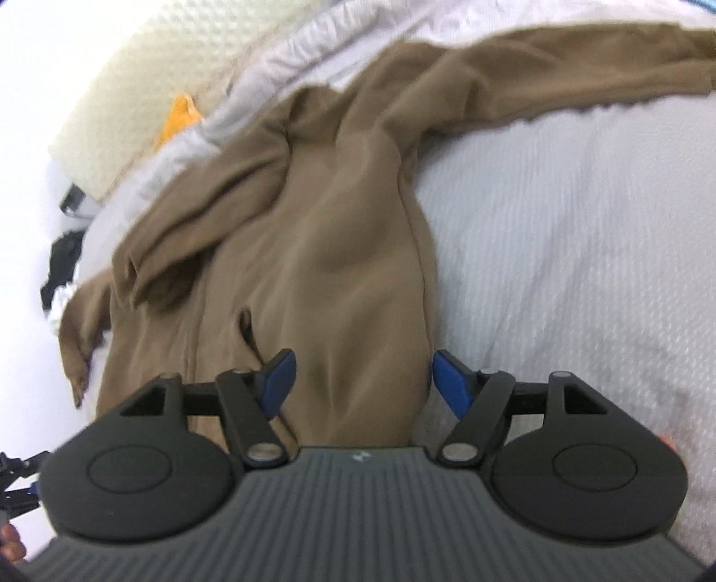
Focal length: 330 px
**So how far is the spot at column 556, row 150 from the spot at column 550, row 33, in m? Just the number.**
0.209

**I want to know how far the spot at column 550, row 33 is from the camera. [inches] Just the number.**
11.0

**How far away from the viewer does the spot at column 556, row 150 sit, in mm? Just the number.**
245

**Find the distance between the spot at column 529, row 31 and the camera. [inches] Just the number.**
11.0

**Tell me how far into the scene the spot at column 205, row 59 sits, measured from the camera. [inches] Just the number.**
29.4

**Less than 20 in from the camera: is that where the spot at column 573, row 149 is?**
Yes.

